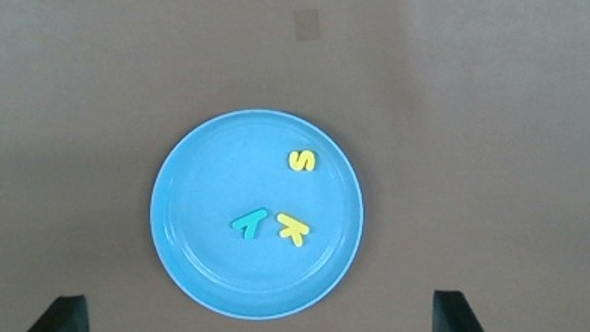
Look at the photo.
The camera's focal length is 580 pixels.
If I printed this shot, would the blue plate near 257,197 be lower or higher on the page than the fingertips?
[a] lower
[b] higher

[b] higher

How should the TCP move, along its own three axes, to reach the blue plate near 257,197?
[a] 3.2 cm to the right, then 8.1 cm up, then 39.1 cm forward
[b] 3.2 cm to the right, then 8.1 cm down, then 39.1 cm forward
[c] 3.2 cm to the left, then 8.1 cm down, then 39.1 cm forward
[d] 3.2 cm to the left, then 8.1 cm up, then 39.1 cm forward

[c] 3.2 cm to the left, then 8.1 cm down, then 39.1 cm forward

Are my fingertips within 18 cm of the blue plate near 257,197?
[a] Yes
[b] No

[b] No

